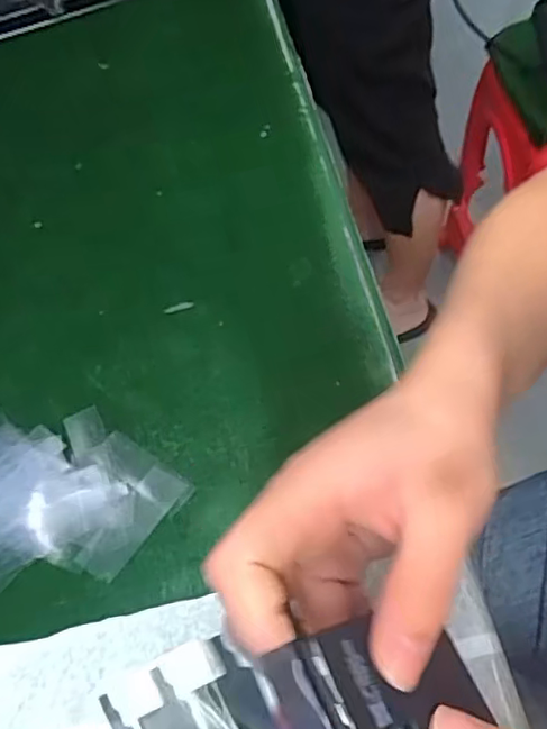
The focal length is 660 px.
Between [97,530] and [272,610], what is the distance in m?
0.15

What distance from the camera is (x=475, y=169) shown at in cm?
124.5

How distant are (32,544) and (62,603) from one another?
0.03m

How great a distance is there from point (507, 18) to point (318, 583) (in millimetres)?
2084

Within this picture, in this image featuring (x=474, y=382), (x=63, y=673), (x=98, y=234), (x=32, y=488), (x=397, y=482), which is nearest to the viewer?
(x=397, y=482)

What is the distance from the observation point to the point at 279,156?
0.43 meters

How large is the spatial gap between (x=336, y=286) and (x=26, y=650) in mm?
229

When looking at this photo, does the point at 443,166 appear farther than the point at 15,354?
Yes

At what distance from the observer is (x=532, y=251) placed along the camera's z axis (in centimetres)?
32.5

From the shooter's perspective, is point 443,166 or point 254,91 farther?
point 443,166

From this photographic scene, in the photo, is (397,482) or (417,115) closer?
(397,482)

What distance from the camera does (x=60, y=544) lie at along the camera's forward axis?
304 millimetres

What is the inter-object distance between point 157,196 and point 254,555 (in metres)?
0.30

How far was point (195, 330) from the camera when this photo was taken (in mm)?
365

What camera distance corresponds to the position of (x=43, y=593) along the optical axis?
29.2 cm

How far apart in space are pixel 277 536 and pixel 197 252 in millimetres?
250

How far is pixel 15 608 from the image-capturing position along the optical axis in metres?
0.29

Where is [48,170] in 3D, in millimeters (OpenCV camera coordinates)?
(-145, -126, 460)

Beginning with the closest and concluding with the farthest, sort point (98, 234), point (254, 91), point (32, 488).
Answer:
point (32, 488), point (98, 234), point (254, 91)

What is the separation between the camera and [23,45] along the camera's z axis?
56.1 cm

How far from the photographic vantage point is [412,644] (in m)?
0.17

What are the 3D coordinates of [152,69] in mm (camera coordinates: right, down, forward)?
(-86, -213, 508)

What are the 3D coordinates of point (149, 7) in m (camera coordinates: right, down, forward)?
(-0.096, -0.282, 0.561)
